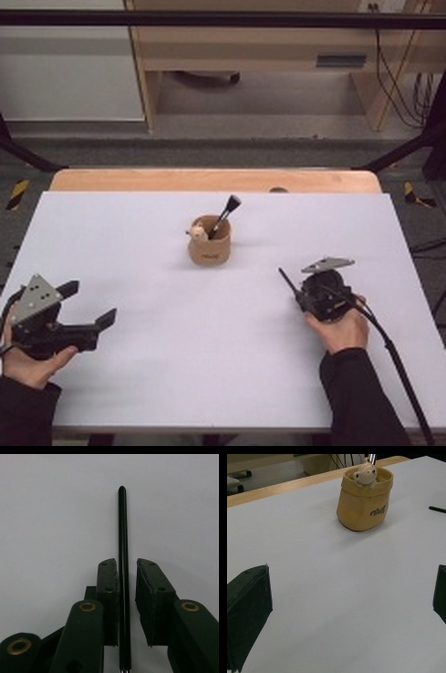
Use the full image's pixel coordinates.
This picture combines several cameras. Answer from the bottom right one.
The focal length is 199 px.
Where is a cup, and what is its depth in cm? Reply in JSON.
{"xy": [364, 504], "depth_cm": 28.9}
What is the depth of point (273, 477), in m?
2.02
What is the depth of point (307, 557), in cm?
27.8
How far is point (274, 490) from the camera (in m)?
0.47
